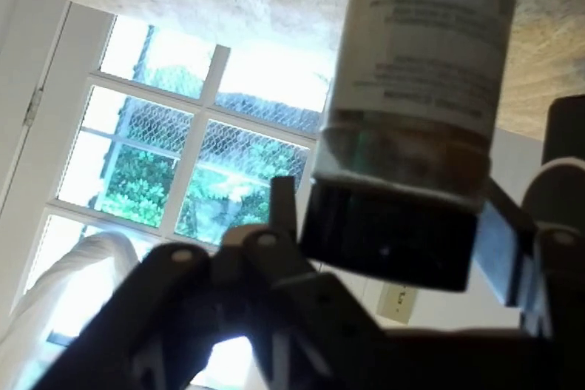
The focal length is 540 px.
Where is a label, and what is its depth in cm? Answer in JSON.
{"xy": [430, 11], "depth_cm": 12.9}
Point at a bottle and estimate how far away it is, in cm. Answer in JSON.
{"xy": [403, 148], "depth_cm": 12.6}
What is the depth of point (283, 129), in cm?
199.6
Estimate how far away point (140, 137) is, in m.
1.919
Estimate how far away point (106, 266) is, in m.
1.375
